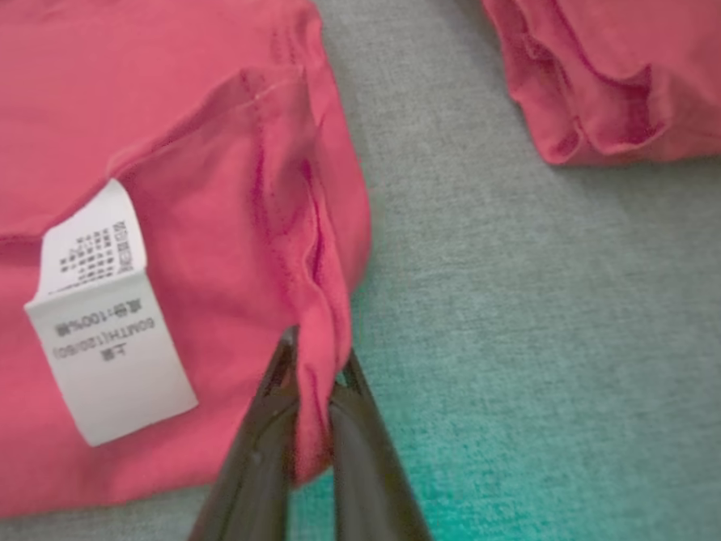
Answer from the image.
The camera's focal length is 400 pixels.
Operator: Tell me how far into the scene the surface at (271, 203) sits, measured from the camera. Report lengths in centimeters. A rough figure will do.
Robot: 10cm
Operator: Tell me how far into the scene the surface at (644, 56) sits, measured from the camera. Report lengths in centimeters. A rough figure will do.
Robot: 12cm
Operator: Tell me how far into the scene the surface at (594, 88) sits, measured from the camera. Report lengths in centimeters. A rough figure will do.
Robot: 12cm
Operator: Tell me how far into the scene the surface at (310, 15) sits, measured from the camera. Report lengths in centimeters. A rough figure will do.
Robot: 14cm
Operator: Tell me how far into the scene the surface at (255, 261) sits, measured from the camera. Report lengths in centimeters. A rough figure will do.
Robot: 10cm
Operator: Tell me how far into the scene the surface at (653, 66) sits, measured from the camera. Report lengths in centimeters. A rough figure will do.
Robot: 11cm
